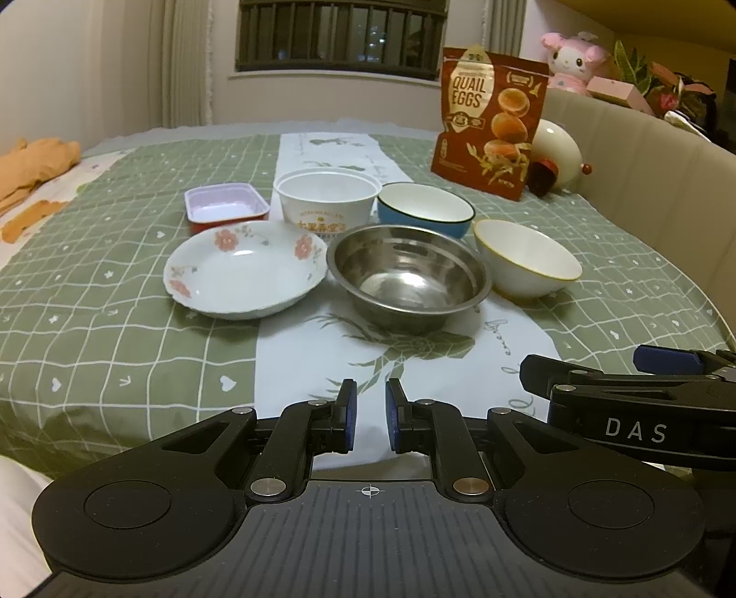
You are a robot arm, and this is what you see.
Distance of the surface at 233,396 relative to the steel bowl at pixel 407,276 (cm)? I get 23.0 cm.
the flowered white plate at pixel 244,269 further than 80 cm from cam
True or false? false
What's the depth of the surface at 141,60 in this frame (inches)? Maybe 53.2 in.
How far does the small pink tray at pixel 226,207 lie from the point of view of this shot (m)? About 0.520 m.
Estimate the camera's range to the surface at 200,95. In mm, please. About 1686 mm from the camera.
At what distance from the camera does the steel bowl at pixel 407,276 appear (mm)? It's 388 mm away.
